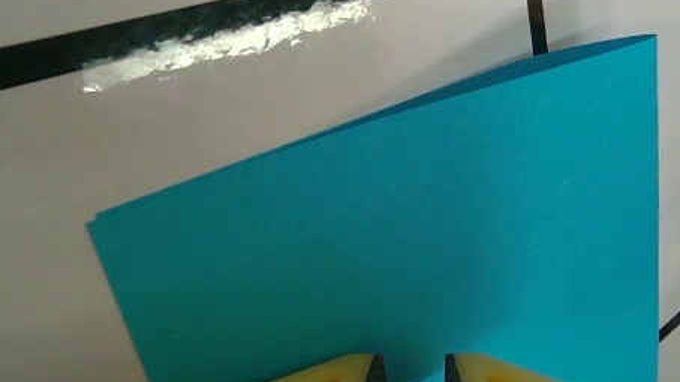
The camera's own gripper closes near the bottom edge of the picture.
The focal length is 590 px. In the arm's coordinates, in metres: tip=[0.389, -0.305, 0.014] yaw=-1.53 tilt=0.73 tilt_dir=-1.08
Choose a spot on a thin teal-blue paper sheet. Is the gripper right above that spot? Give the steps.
Thin teal-blue paper sheet: pixel (475, 216)
Spot straight below the gripper: (406, 375)
Offset right in the picture ~ 0.012 m
Offset up in the picture ~ 0.025 m
Picture right, in the arm's axes = (cos(yaw), sin(yaw)) = (cos(-1.53), sin(-1.53)) = (0.041, -0.999)
Picture up, in the arm's axes = (-sin(yaw), cos(yaw)) = (0.999, 0.041)
Move = offset right * picture right + offset up * picture up = 0.012 * (0.041, -0.999) + 0.025 * (0.999, 0.041) = (0.025, -0.011) m
Target = tip + move = (0.389, -0.305) + (0.025, -0.011) = (0.414, -0.316) m
Length of the move = sqrt(0.025**2 + (-0.011)**2) = 0.027 m
Lined up (within 0.02 m)? 0.027 >= 0.02, so no
